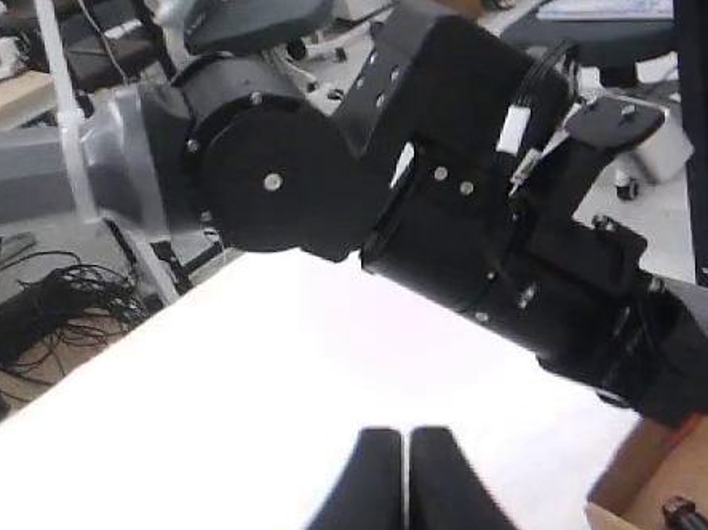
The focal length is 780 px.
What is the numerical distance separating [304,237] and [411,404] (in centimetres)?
33.3

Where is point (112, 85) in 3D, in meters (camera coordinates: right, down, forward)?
(-0.647, -0.484, 2.179)

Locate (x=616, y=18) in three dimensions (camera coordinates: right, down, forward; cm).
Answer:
(63.6, -59.9, 189.1)

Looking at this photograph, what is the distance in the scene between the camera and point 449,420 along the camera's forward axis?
23.02 inches

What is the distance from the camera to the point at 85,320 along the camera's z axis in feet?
6.738

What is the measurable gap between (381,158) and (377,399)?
360 mm

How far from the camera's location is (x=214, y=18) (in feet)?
9.208

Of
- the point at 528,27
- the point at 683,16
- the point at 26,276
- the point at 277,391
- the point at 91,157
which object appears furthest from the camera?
the point at 26,276

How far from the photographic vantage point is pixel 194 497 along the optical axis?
24.02 inches

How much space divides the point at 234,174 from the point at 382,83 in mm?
68

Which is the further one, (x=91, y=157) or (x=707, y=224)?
(x=707, y=224)

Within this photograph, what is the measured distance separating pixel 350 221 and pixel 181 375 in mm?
479

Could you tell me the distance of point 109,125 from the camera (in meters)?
0.291

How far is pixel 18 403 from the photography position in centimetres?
191.4

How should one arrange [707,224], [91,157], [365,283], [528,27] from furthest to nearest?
[528,27]
[707,224]
[365,283]
[91,157]

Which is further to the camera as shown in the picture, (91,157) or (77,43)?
(77,43)

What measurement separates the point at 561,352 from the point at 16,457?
56.6 cm

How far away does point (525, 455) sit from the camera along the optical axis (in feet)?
1.756

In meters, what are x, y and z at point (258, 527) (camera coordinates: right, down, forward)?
(-0.068, 0.186, 0.563)

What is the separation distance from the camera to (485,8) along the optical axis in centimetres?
345.7

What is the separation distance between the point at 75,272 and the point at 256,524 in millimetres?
1847

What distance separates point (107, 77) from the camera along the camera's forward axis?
7.075ft

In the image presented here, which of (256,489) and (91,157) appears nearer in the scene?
(91,157)
